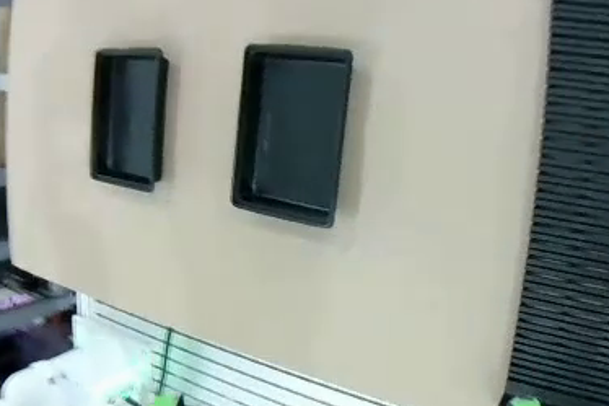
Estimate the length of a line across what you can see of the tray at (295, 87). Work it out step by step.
Real span ≈ 19.1 cm
Edges: (282, 217), (300, 45)
Span in pixels = √((300 - 282)² + (217 - 45)²) = 173 px
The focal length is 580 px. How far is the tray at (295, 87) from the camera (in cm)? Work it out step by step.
Depth = focal length · real span / span in pixels = 580 · 19.1 / 173 = 64.0 cm
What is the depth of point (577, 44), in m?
0.47
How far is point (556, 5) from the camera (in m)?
0.47
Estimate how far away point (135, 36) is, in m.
0.75
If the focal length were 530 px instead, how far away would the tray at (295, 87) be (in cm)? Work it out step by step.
Depth = focal length · real span / span in pixels = 530 · 19.1 / 173 = 58.5 cm
